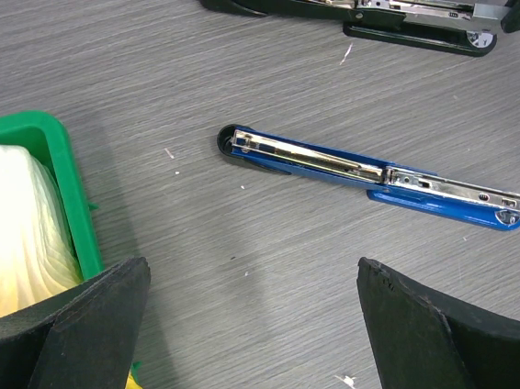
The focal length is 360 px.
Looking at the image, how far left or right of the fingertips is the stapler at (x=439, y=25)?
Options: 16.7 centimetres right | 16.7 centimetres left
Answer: 16.7 centimetres right
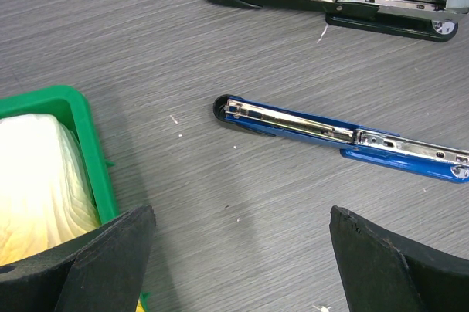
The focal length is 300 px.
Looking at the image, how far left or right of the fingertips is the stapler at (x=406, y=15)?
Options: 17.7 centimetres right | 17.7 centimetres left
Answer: 17.7 centimetres right
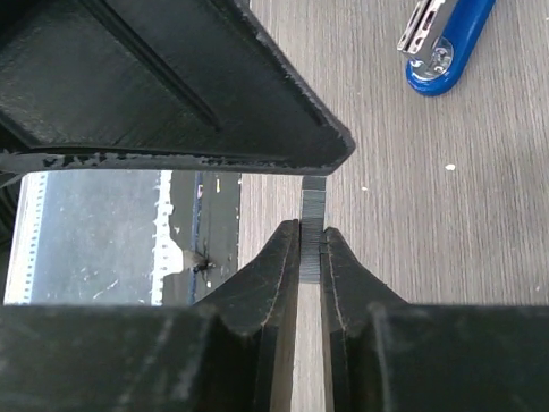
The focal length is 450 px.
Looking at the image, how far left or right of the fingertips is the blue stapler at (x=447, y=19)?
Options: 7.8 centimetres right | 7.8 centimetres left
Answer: 7.8 centimetres right
